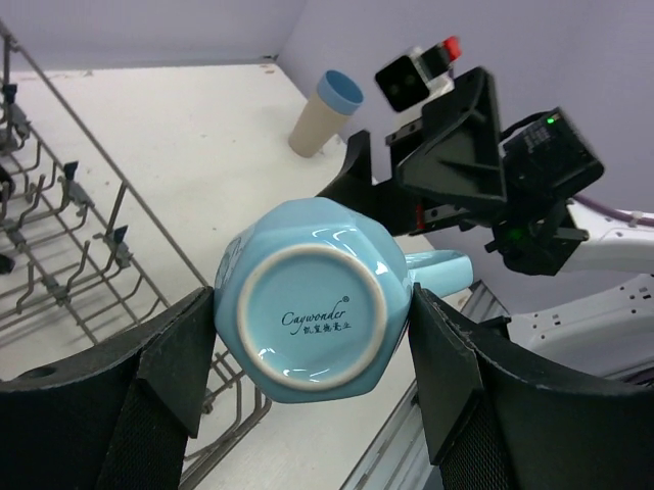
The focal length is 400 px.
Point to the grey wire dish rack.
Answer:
[61, 237]

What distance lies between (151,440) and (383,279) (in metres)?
0.076

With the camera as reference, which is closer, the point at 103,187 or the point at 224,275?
the point at 224,275

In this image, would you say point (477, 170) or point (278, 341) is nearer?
point (278, 341)

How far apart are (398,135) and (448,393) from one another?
11.00 inches

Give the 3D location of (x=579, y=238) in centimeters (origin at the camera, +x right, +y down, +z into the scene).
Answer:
(23.0, -0.9, 36.8)

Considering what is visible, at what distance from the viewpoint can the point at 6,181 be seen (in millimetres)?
384

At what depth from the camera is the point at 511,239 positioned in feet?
1.218

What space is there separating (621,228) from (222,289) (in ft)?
1.362

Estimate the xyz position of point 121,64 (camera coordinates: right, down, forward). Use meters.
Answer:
(-0.364, -0.315, 0.676)

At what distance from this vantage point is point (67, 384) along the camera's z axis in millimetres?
64

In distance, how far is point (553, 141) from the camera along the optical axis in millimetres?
297

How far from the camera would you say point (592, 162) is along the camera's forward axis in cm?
29.3

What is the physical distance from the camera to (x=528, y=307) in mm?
867

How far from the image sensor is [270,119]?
0.804 m

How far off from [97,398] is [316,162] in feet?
2.516

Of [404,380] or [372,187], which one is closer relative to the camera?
[372,187]

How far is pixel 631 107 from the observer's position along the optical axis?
64.5cm
